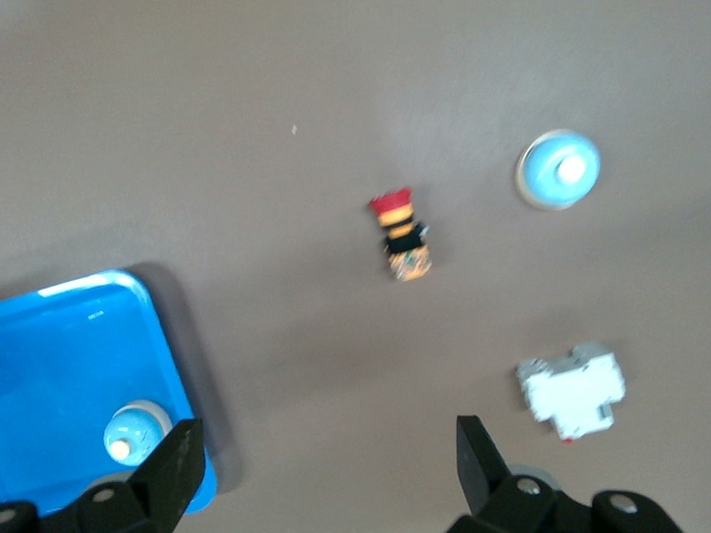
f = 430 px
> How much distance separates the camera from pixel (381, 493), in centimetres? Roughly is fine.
45
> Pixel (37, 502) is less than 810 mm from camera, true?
Yes
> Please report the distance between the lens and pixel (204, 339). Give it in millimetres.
442
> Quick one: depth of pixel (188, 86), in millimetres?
400
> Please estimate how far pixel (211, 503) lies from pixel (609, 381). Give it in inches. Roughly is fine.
17
